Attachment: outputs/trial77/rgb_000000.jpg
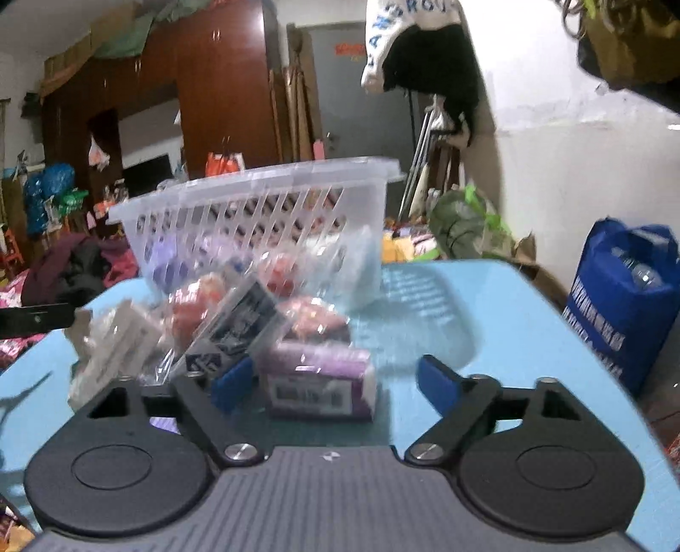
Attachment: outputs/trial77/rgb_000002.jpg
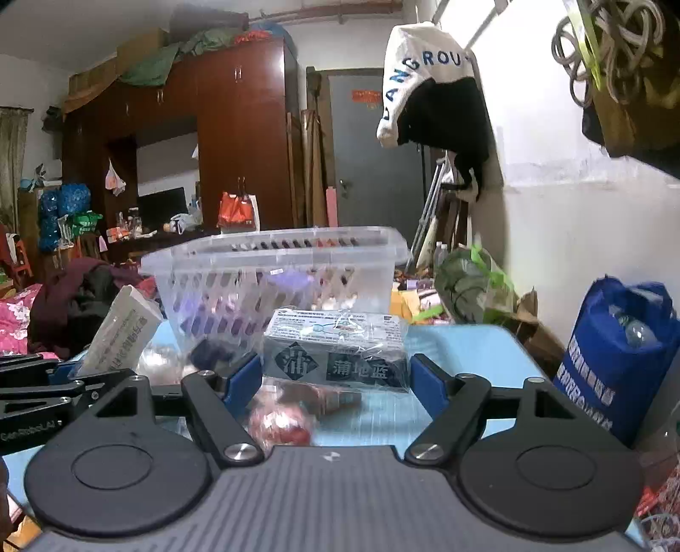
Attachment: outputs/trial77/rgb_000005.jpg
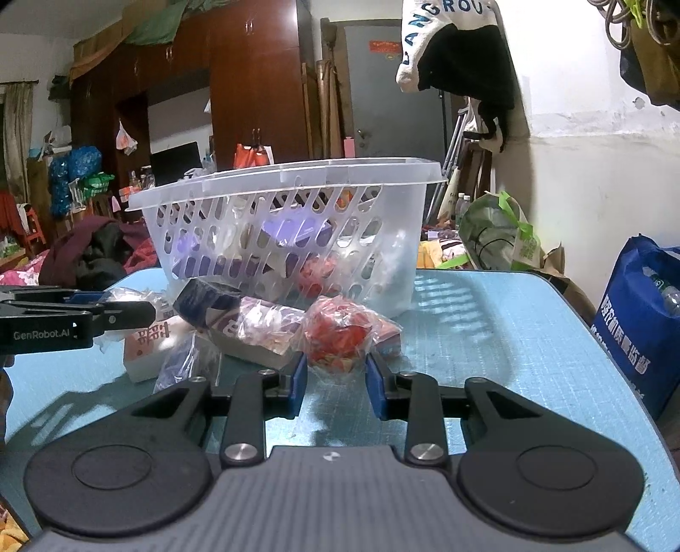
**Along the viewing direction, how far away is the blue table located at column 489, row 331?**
Estimated at 238 millimeters.

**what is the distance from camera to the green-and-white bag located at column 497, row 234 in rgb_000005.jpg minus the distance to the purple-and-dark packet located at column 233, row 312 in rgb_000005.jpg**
Roughly 666 millimeters farther from the camera.

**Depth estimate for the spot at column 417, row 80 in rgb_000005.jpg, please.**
Roughly 968 millimeters.

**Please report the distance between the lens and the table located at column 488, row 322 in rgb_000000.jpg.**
That's 248 millimeters.

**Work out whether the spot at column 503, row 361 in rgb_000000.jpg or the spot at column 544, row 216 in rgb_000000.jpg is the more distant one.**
It would be the spot at column 544, row 216 in rgb_000000.jpg.

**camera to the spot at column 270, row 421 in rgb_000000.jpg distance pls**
Around 173 millimeters.

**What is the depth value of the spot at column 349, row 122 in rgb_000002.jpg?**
Approximately 2518 millimeters.

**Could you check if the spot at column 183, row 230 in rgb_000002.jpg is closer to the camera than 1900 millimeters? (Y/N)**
N

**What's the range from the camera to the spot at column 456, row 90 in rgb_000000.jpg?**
Estimated at 1017 millimeters.

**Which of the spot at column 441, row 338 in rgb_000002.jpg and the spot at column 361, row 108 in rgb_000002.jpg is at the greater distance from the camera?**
It would be the spot at column 361, row 108 in rgb_000002.jpg.

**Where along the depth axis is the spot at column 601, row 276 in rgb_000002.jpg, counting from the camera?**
About 554 millimeters from the camera.

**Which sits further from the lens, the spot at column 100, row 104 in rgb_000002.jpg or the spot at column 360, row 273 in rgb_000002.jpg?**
Probably the spot at column 100, row 104 in rgb_000002.jpg.

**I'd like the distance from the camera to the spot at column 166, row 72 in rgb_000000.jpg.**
The camera is 1939 millimeters from the spot at column 166, row 72 in rgb_000000.jpg.

